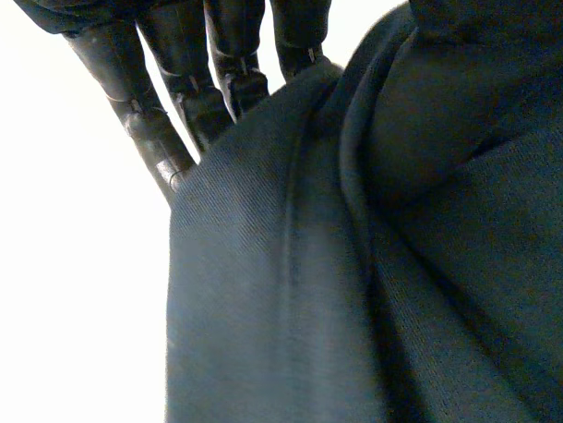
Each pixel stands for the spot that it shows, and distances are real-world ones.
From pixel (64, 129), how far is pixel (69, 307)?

25 centimetres

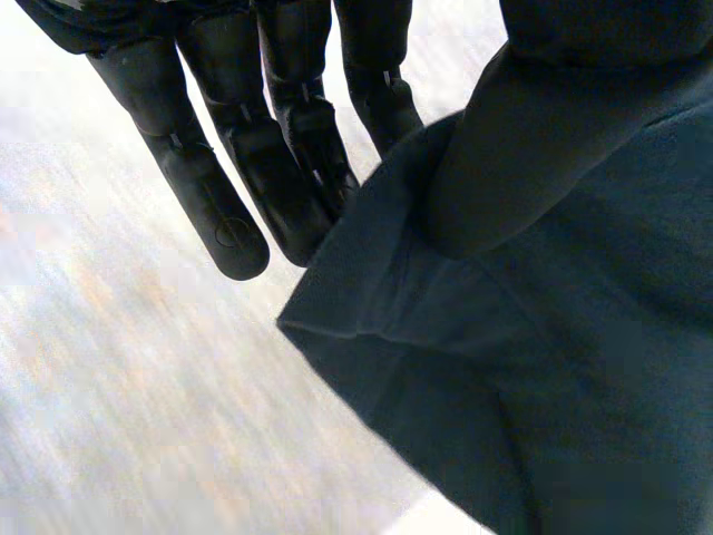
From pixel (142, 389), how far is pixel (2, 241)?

24 centimetres

